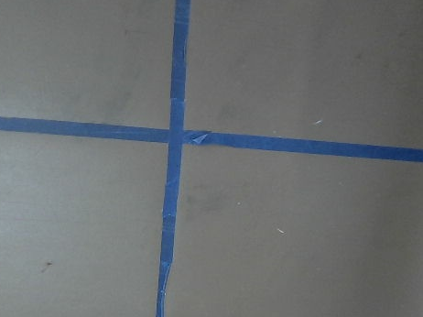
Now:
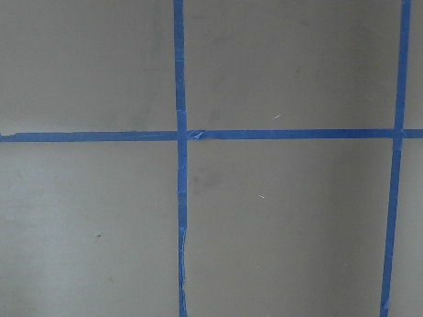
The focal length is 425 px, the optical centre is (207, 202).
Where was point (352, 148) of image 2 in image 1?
[417, 176]
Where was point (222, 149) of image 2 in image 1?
[233, 162]
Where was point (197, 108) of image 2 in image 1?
[201, 98]
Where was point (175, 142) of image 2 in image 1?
[164, 145]
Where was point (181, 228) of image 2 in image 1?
[164, 263]
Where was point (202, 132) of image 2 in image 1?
[206, 134]
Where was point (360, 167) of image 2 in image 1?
[422, 202]
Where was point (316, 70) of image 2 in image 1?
[386, 57]
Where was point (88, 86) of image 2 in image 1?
[37, 49]
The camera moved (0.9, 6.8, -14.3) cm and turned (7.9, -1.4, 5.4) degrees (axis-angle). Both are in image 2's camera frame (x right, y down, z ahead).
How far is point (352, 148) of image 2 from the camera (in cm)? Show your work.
Same point in image 1: (417, 176)
Lens distortion: small
Corrected for the turn = (417, 176) rotated by (-7.9, 1.4, -5.4) degrees = (429, 214)
Parallax in x = 429 − 352 = 77 px
Pixels from centre = 429 − 207 = 222 px
Depth = (focal length × move right − pixels from centre × move ahead) / parallax = (425 × 0.9 − 222 × (-14.3)) / 77 = (382.5 − (-3174.6)) / 77 = 3557.1 / 77 = 46.2 cm
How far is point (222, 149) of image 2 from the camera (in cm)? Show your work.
Same point in image 1: (233, 162)
Lens distortion: small
Corrected for the turn = (233, 162) rotated by (-7.9, 1.4, -5.4) degrees = (242, 218)
Parallax in y = 218 − 149 = 69 px
Pixels from centre = 218 − 202 = 16 px
Depth = (focal length × move down − pixels from centre × move ahead) / parallax = (425 × 6.8 − 16 × (-14.3)) / 69 = (2890 − (-228.8)) / 69 = 3118.8 / 69 = 45.2 cm
